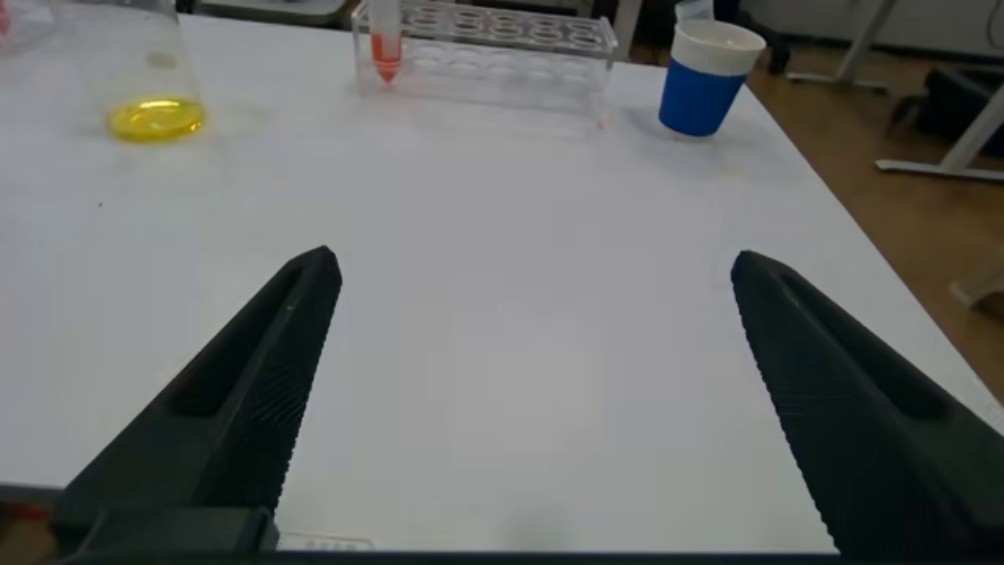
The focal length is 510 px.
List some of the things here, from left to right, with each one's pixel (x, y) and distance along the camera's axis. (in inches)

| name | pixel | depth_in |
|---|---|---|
| glass flask with yellow liquid | [135, 63] | 14.6 |
| test tube with red liquid | [383, 21] | 17.9 |
| clear plastic tube rack | [455, 52] | 19.1 |
| blue and white paper cup | [711, 60] | 16.9 |

